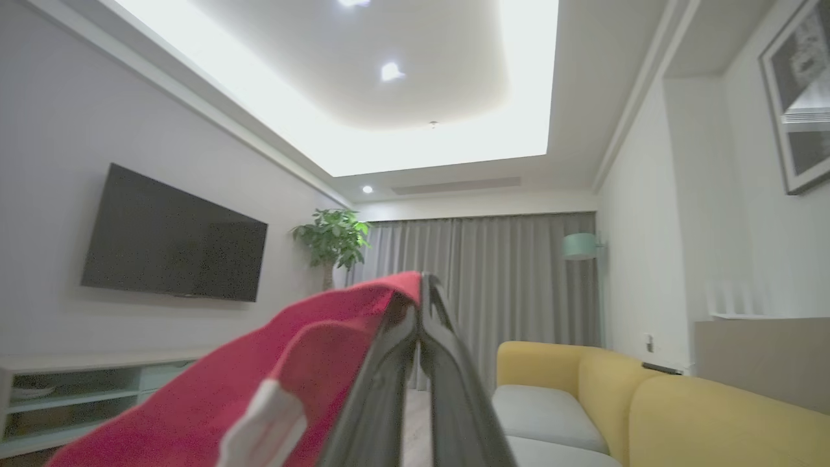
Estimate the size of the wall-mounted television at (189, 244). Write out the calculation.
True size ≈ 115.2 cm
Edges: (95, 223), (261, 261)
Size in the image = sqrt((261 - 95)^2 + (261 - 223)^2) = 170 px
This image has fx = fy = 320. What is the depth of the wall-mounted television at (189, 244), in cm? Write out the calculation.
Depth = focal length * true size / size in the image = 320 * 115.2 / 170 = 216.8 cm
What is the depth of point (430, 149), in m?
2.913
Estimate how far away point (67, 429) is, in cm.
144.0
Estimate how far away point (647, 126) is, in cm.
188.8
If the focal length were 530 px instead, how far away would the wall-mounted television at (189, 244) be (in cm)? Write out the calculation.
Depth = focal length * true size / size in the image = 530 * 115.2 / 170 = 359.2 cm
